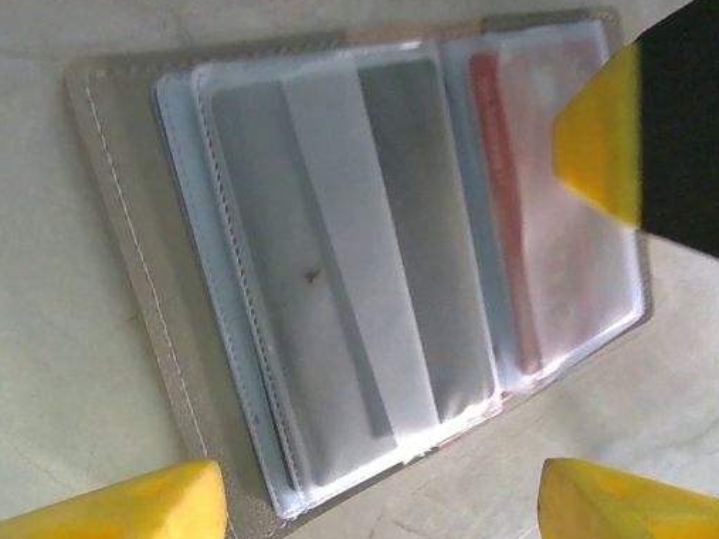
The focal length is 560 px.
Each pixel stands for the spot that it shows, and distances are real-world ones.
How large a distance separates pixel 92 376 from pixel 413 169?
80mm

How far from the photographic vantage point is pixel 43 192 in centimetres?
10.1

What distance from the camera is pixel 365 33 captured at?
131 mm

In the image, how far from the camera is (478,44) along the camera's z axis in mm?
139

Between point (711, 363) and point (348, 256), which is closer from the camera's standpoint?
point (348, 256)

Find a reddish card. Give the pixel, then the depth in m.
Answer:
[497, 178], 0.142 m

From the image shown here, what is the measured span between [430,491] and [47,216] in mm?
115

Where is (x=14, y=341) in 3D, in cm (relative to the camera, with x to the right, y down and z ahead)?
(-6.2, 1.3, 10.0)

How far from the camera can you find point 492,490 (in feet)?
0.534

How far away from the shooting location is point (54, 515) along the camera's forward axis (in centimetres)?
7.1

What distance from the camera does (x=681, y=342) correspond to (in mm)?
207

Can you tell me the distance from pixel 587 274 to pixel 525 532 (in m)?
0.083

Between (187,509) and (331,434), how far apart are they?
0.050 meters

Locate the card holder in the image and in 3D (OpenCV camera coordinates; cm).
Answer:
(129, 250), at (-4.3, -0.4, 10.6)

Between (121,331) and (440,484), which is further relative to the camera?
(440,484)

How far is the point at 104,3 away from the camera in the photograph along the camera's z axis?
10.4 centimetres

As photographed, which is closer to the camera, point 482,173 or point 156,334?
point 156,334

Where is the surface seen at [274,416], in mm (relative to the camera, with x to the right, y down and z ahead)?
(-18, 31, 118)

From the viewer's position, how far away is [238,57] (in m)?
0.117
